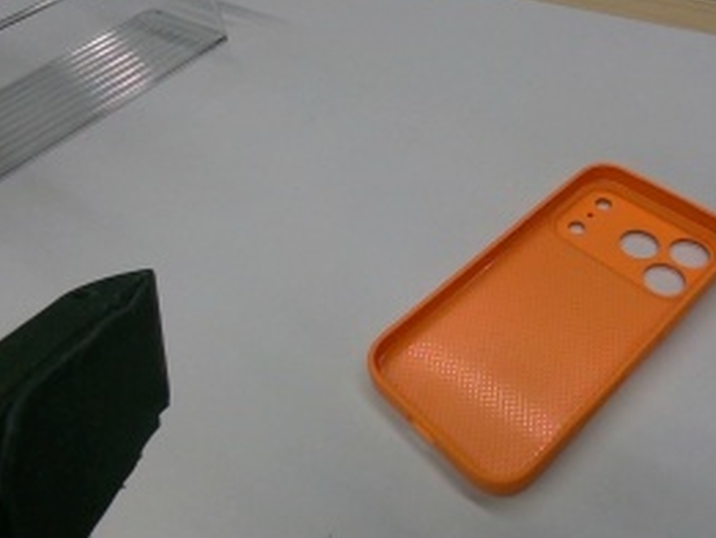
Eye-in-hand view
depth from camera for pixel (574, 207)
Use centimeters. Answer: 26.8 cm
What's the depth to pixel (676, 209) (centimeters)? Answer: 25.3 cm
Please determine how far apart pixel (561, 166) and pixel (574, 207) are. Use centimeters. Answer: 3.3 cm
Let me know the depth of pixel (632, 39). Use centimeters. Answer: 35.7 cm
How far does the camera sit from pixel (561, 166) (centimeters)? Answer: 29.2 cm
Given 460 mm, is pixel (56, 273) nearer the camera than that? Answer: Yes
